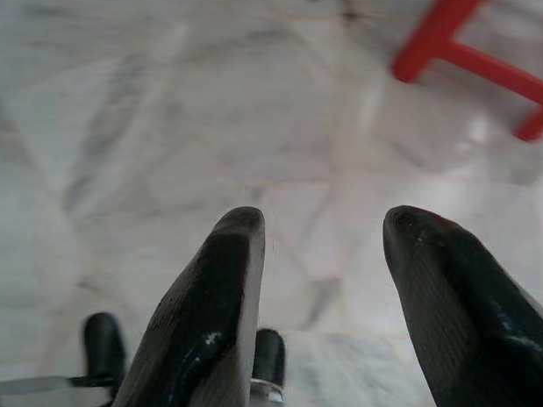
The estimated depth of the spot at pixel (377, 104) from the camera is 81.3 cm.
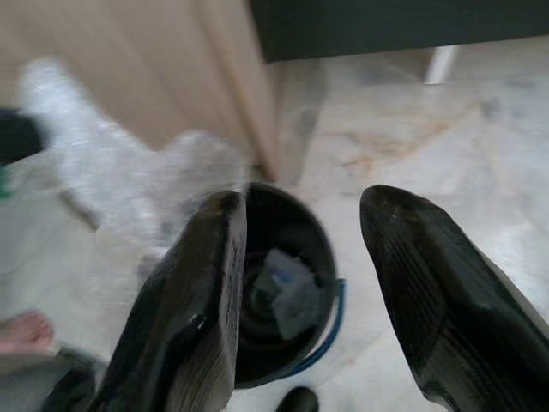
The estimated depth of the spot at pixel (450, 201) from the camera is 77.4 cm.
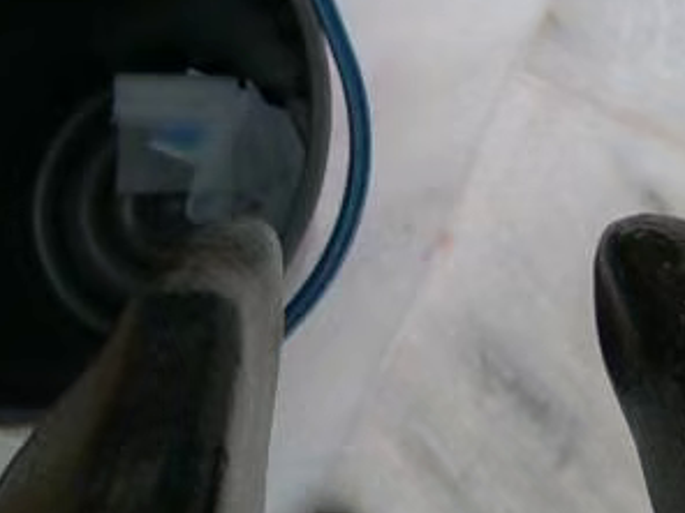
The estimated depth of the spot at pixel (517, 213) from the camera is 69.4 cm.
